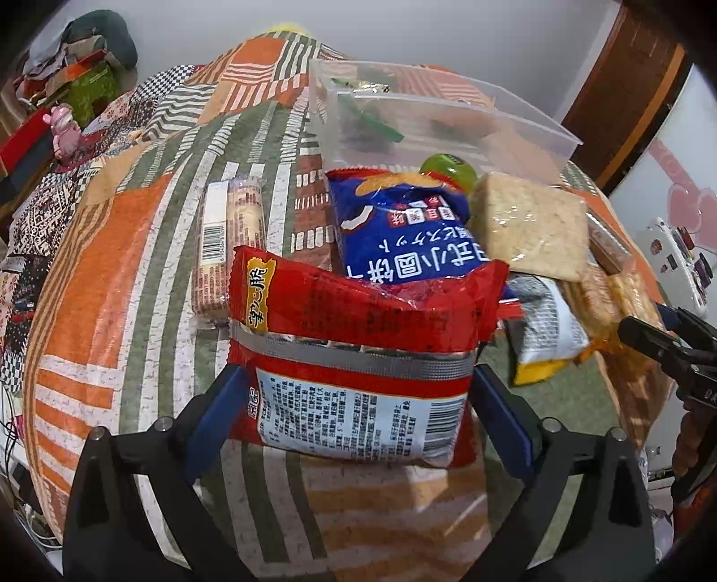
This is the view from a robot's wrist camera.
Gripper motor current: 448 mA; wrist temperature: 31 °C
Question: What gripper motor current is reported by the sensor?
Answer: 448 mA

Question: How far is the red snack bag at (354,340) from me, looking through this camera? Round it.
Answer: I'd estimate 9 centimeters.

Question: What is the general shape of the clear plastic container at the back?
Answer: A rectangular open box

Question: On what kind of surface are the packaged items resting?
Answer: A patterned, multicoloured fabric cover

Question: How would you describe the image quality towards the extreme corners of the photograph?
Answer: The extreme corners are darkened, giving the photograph a vignetted appearance.

